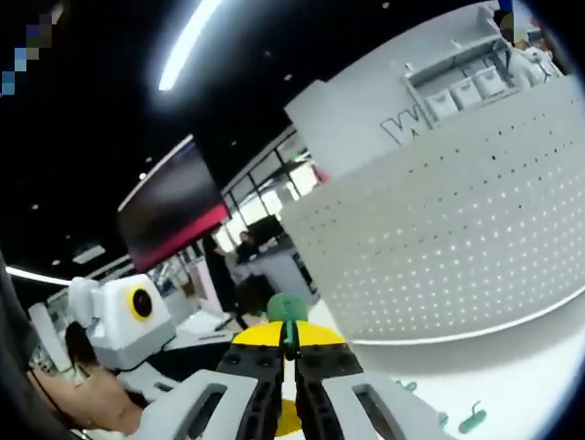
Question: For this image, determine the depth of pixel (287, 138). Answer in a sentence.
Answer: It's 382 cm away.

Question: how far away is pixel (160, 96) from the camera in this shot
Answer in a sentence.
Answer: The depth is 158 cm.

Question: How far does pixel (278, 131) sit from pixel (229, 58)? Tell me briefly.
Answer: Looks like 214 cm.

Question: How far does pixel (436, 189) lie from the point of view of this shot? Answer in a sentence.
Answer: It's roughly 23 cm from the lens.

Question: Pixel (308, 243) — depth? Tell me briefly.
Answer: Around 41 cm.

